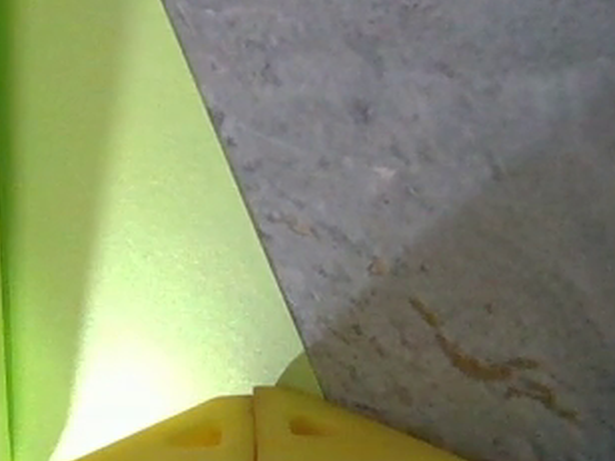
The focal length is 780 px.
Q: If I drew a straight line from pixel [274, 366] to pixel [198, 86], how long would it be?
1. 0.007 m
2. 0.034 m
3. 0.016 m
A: 2
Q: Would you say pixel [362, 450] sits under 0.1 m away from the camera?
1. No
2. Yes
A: 2
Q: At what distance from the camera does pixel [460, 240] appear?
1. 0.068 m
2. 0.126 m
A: 1
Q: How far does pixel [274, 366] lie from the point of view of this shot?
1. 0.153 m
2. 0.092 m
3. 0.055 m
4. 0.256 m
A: 2
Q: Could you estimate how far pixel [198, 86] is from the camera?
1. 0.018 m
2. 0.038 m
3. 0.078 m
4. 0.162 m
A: 3
